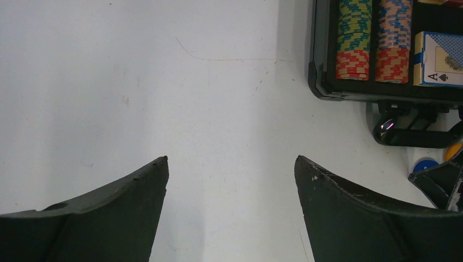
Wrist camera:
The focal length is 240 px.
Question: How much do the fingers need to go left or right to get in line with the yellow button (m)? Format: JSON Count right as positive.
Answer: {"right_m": 0.337}

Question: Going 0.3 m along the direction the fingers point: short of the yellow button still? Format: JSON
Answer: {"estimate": false}

